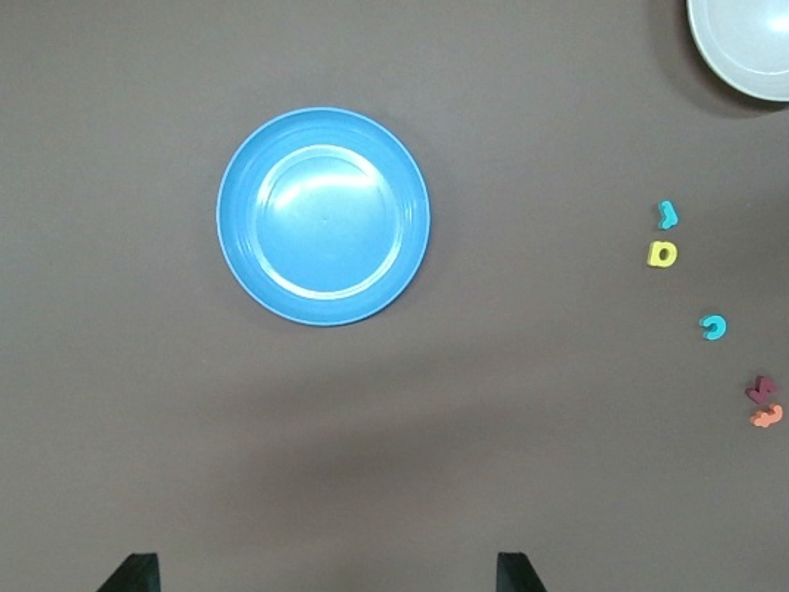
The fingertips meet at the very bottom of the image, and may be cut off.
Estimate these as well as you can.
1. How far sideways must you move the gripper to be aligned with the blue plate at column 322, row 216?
Left 1.3 in.
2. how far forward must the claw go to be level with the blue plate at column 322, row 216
15.5 in.
